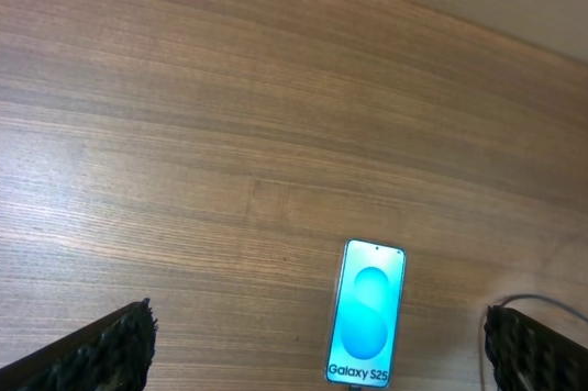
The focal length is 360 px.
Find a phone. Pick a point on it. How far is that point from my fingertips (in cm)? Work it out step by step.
Where the fingertips would meet: pixel (323, 324), depth ~ 9.5 cm
Phone: pixel (372, 281), depth ~ 38.2 cm
Forward = object depth - fingertip depth = 38.2 - 9.5 = 28.7 cm
Right of the fingertips ~ 4.9 cm
Down from the fingertips ~ 5.5 cm
Straight-line distance = sqrt(forward**2 + right**2 + down**2) = sqrt(28.7**2 + 4.9**2 + 5.5**2) = 29.6 cm
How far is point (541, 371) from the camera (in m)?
0.076
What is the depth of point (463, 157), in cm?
45.3
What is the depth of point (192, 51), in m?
0.386
